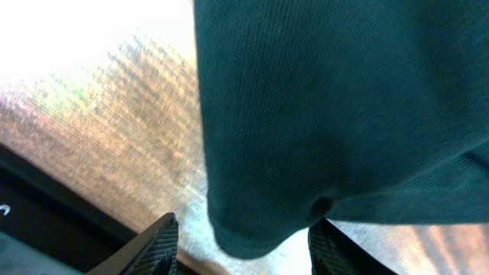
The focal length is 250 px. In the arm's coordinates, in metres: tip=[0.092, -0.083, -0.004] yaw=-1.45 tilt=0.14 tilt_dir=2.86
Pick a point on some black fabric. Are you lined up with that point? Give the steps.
Black fabric: pixel (344, 81)
Going straight down, the gripper lands at: (242, 225)
Offset right in the image ≈ 0.024 m
Offset up in the image ≈ 0.059 m
Image right, in the arm's axes = (cos(yaw), sin(yaw)) = (cos(-1.45), sin(-1.45)) = (0.121, -0.993)
Image up, in the arm's axes = (-sin(yaw), cos(yaw)) = (0.993, 0.121)
Move = offset right × image right + offset up × image up = 0.024 × (0.121, -0.993) + 0.059 × (0.993, 0.121) = (0.061, -0.017) m
New position = tip + move = (0.092, -0.083) + (0.061, -0.017) = (0.153, -0.100) m
Distance to move = √(0.061² + (-0.017)²) = 0.063 m
Lined up (within 0.02 m)? 0.063 ≥ 0.02, so no
